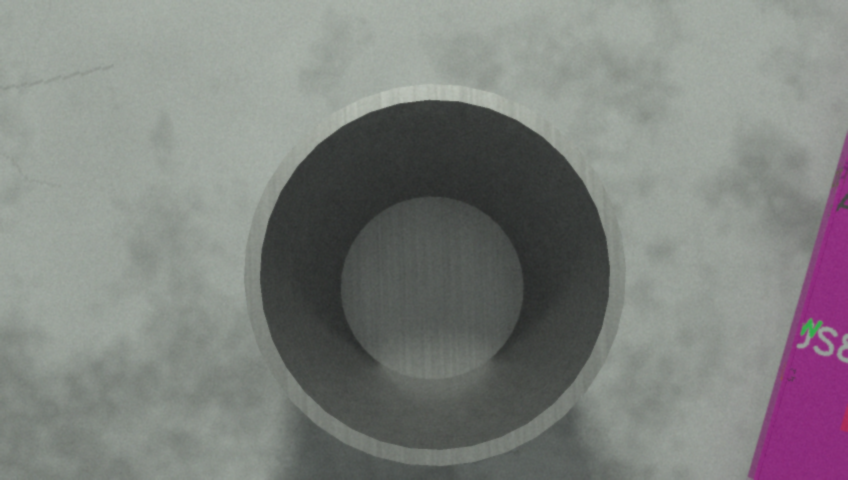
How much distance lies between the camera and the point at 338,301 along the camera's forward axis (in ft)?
1.45

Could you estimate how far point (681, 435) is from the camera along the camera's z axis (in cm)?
44.9

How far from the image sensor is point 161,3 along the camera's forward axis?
45.5 cm

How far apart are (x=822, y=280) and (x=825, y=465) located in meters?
0.04

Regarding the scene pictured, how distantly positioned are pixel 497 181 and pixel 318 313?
50 millimetres

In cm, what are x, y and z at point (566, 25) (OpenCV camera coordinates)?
(3.5, -5.3, 45.4)

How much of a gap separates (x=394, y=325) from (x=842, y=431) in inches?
4.35

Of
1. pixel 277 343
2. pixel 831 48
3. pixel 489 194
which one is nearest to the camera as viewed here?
pixel 277 343

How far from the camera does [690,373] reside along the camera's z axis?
1.476 feet

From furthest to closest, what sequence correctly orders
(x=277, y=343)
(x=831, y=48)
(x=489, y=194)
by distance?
(x=831, y=48), (x=489, y=194), (x=277, y=343)

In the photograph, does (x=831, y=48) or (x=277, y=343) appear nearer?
(x=277, y=343)

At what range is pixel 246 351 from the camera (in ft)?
1.48

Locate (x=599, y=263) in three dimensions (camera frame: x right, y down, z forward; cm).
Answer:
(3.4, 0.5, 35.6)

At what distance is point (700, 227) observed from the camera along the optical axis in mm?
452

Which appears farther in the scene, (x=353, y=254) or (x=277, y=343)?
(x=353, y=254)

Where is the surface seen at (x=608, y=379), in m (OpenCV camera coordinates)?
(0.045, 0.034, 0.450)

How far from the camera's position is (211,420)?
1.474ft

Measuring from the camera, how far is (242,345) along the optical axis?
1.477ft

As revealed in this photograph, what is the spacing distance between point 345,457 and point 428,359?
0.104 feet

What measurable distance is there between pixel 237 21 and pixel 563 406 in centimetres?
15.7

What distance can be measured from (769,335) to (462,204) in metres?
0.08

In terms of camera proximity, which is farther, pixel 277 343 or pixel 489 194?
pixel 489 194

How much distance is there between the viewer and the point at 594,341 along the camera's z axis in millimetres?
347
